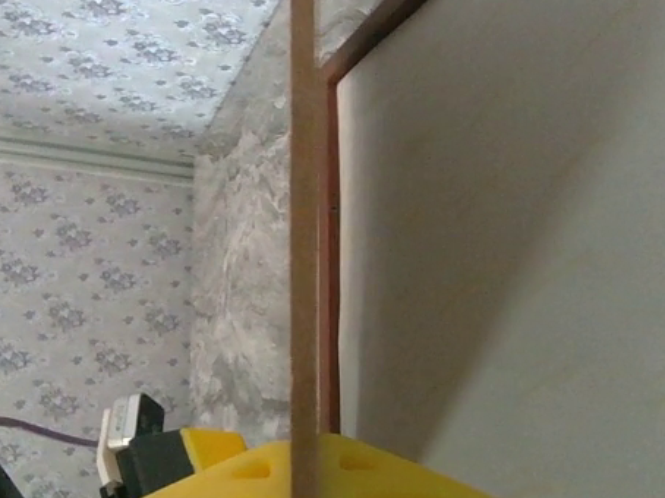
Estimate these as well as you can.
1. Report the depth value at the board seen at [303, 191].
65 millimetres.
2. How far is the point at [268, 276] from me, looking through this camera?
516 millimetres.
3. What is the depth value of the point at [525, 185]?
246 millimetres.
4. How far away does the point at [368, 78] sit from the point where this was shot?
379 millimetres.
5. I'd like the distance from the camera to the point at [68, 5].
551 millimetres.
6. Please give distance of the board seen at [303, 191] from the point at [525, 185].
201 millimetres.
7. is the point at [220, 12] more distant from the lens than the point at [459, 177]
Yes.
